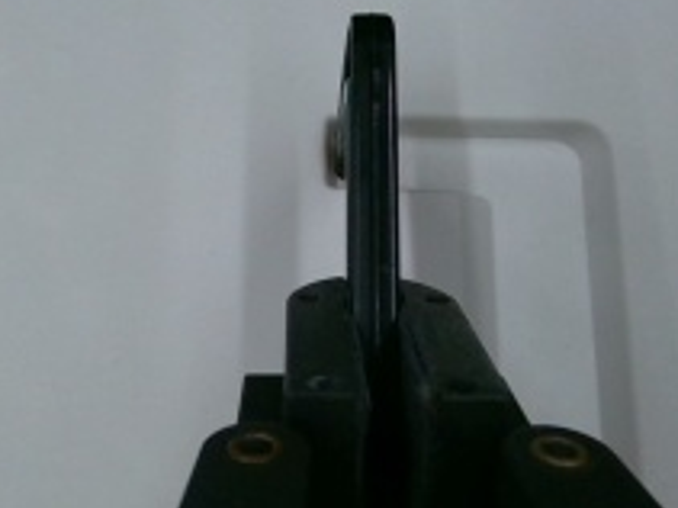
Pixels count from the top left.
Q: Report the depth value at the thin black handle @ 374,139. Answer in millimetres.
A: 105 mm
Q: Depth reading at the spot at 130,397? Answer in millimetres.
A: 136 mm
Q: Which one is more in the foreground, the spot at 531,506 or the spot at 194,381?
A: the spot at 531,506
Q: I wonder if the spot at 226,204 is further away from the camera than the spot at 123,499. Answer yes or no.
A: yes
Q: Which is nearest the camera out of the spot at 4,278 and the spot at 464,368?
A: the spot at 464,368
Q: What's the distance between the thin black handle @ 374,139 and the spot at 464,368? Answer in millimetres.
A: 40 mm
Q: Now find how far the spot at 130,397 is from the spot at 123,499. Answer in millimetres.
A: 20 mm
